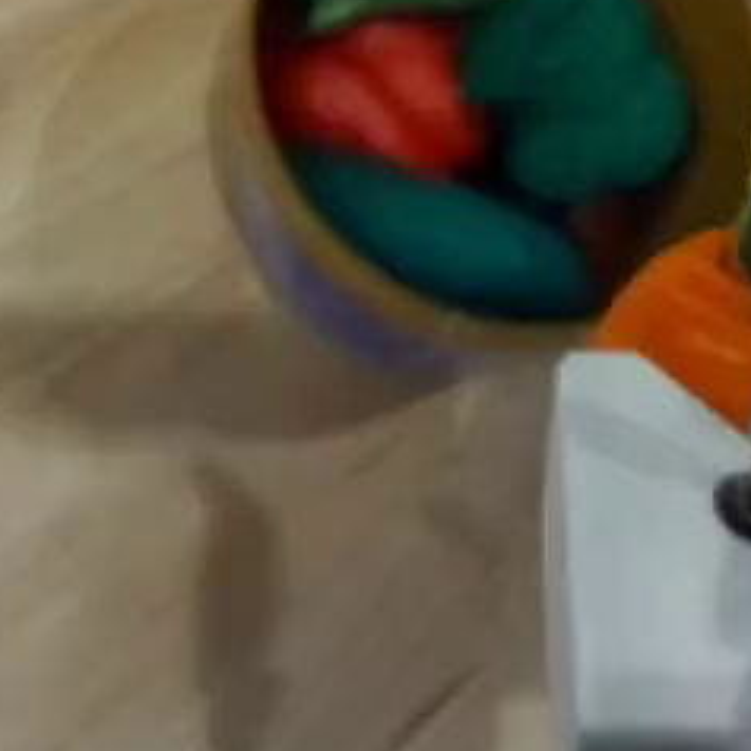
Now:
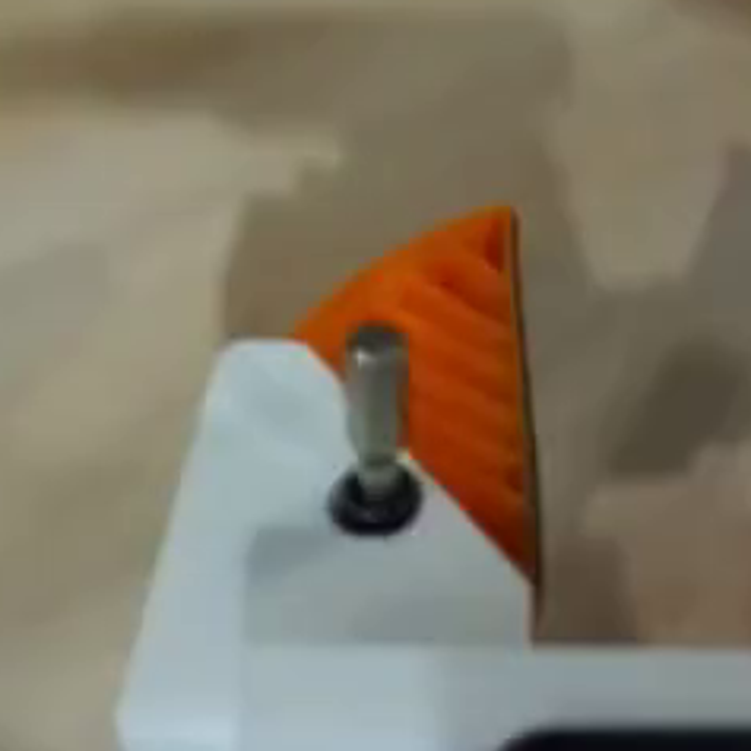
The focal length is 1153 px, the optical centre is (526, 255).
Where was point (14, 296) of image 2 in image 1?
out of view
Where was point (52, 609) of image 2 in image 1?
out of view
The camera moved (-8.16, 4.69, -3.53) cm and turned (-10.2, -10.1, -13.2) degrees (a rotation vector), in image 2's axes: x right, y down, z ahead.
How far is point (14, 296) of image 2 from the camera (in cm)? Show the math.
In image 1: out of view, so can't triangulate
Estimated depth ≈ 31.9 cm
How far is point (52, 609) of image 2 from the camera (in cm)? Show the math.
In image 1: out of view, so can't triangulate
Estimated depth ≈ 31.5 cm
